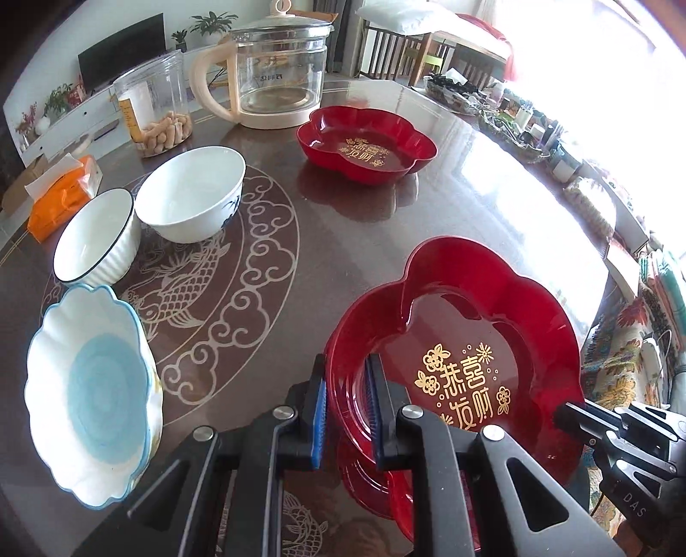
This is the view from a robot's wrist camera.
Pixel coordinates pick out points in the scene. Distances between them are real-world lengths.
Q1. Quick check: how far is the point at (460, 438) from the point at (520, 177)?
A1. Around 0.513m.

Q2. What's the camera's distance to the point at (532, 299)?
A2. Around 0.165m.

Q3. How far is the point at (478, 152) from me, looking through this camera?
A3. Around 0.401m.

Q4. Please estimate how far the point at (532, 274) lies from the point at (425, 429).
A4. Around 0.301m.

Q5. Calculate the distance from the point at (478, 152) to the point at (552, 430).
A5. Around 0.469m.

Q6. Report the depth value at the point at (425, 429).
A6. Around 0.069m.

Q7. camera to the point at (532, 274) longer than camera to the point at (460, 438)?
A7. Yes.

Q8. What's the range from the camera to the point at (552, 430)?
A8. Around 0.123m.

